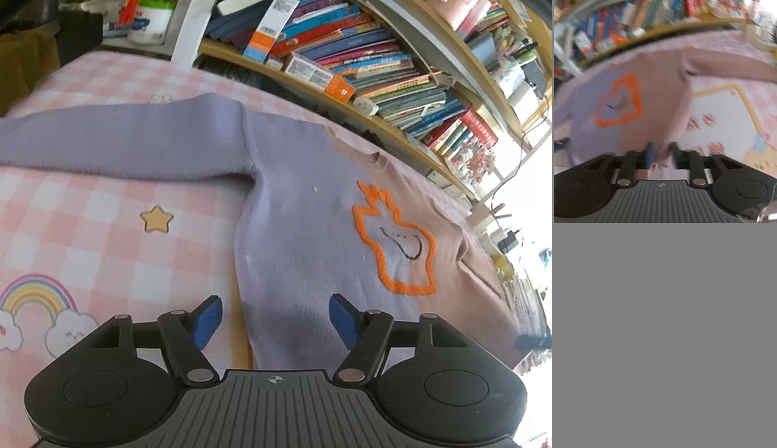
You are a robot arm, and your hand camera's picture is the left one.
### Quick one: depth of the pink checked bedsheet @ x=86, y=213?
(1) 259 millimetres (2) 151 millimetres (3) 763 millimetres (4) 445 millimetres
(2)

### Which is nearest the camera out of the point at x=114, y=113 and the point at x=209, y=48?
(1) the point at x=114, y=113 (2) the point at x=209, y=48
(1)

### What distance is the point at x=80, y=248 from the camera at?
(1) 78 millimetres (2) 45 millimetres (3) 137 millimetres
(3)

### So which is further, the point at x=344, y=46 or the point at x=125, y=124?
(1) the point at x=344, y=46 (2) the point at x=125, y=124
(1)

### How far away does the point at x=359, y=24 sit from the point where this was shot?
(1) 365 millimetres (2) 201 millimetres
(1)

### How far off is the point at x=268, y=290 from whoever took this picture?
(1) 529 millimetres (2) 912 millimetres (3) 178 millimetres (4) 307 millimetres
(3)

